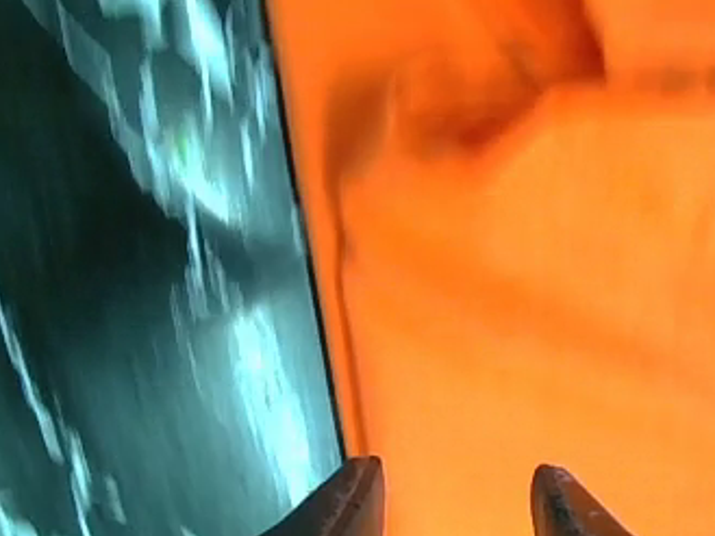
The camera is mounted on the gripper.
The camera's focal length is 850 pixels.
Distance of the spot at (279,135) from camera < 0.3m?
Yep
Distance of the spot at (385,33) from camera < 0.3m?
Yep
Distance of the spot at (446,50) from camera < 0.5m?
Yep
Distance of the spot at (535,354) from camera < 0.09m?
Nope
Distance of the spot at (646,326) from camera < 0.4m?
Yep
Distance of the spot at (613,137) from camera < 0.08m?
Nope
